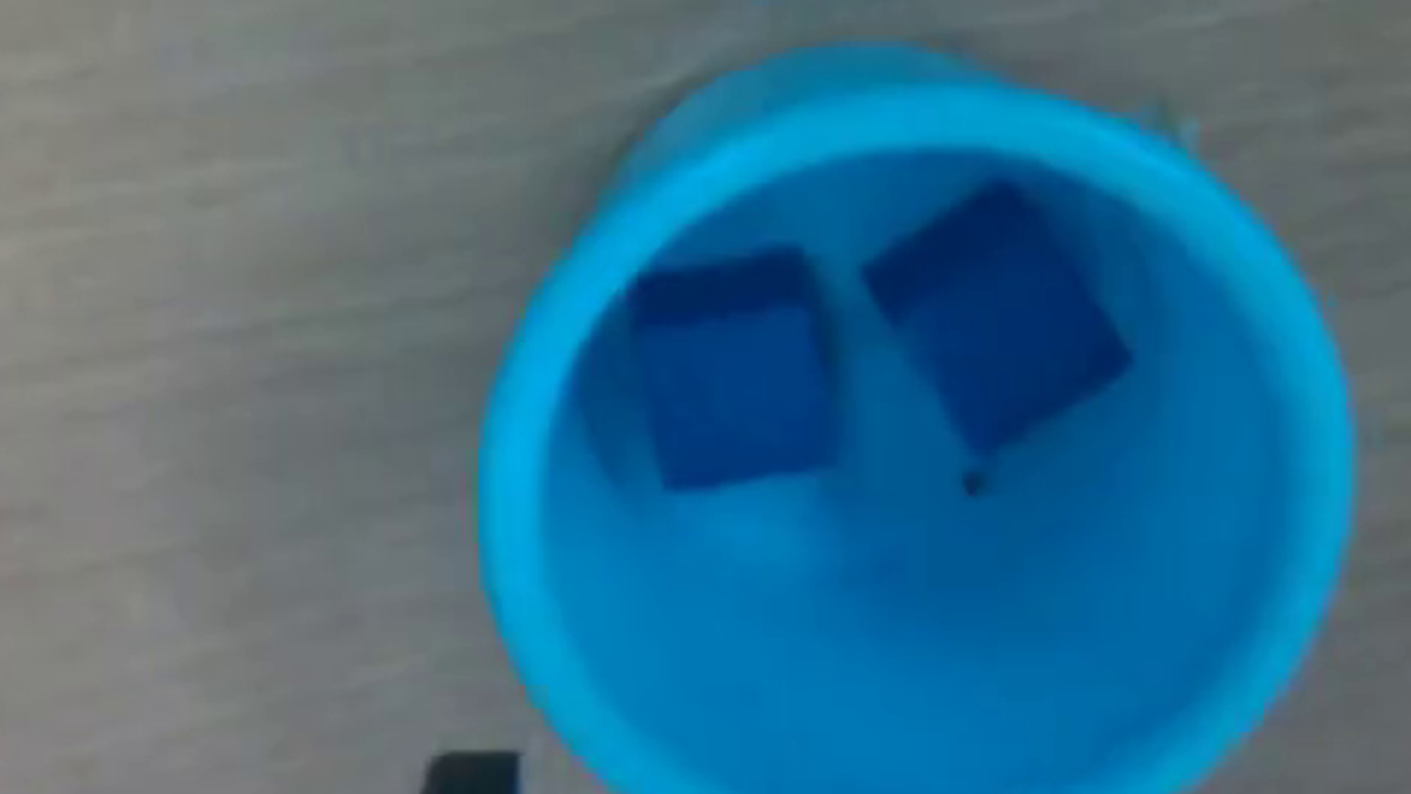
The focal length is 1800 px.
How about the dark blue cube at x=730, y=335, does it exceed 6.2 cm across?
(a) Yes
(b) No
b
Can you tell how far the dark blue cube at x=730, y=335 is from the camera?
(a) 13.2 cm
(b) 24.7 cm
b
